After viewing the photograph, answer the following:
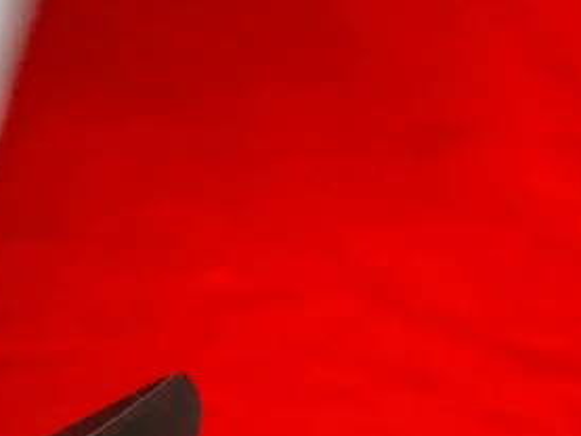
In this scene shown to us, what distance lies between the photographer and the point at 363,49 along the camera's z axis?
220mm

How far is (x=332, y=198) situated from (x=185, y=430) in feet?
0.33

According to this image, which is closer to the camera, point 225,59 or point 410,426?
point 225,59

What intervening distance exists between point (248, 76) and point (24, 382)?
10.2 cm

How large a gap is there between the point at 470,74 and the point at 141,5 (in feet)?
0.28

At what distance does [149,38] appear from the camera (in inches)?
8.29

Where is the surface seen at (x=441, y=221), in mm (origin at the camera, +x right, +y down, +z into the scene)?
(45, 1, 242)

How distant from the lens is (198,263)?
0.764 ft

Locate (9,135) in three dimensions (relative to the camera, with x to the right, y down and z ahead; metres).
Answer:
(-0.066, -0.019, 0.213)

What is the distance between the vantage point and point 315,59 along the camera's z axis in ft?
0.72

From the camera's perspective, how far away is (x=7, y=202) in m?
0.22

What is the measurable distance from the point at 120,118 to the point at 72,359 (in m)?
0.07

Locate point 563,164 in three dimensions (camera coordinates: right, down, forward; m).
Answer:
(0.083, -0.017, 0.243)

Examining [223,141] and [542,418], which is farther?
[542,418]

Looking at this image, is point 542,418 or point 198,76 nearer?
point 198,76

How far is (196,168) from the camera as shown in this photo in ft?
0.73

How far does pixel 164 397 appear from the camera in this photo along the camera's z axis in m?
0.14

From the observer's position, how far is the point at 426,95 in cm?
22.8

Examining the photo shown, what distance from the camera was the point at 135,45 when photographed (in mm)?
210

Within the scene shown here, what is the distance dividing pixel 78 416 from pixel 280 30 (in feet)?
0.40

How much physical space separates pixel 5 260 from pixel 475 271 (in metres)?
0.13
